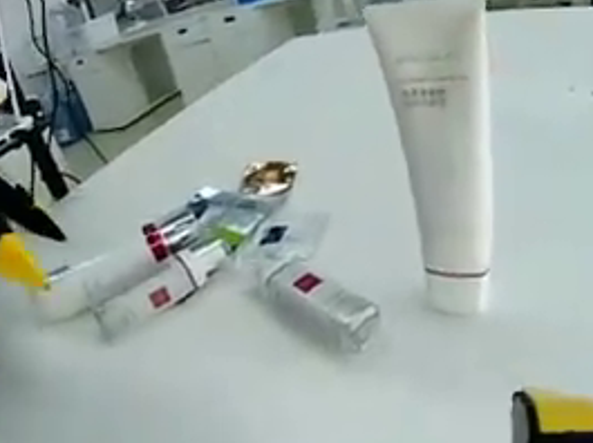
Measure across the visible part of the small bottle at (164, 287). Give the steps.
True span ~ 12.1 cm
Edge pixels: (104, 331), (225, 245)
Apparent span = sqrt((225 - 104)**2 + (331 - 245)**2) = 148 px
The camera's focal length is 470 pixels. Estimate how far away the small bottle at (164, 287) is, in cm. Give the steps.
Depth = focal length * true span / apparent span = 470 * 12.1 / 148 = 38.4 cm
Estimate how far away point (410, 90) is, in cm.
22.2
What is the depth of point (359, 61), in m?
0.845
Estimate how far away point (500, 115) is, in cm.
48.3
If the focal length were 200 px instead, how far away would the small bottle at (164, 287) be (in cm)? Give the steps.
Depth = focal length * true span / apparent span = 200 * 12.1 / 148 = 16.4 cm
